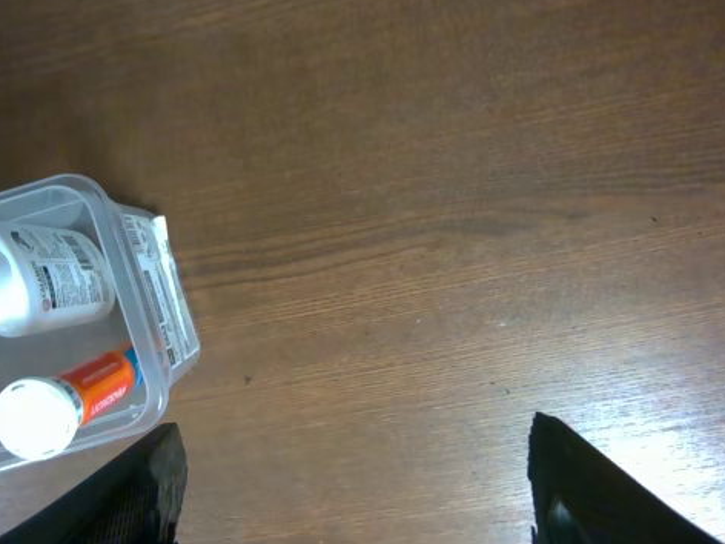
The distance between the lens and the spot at pixel (x=536, y=344) is 0.339 meters.
Of the two, the spot at pixel (x=25, y=280) and the spot at pixel (x=246, y=106), the farther is the spot at pixel (x=246, y=106).
The segment joining the spot at pixel (x=304, y=469) and the spot at pixel (x=246, y=106) has a length of 0.251 meters.
The camera sees the spot at pixel (x=304, y=469) at a depth of 0.345 meters.
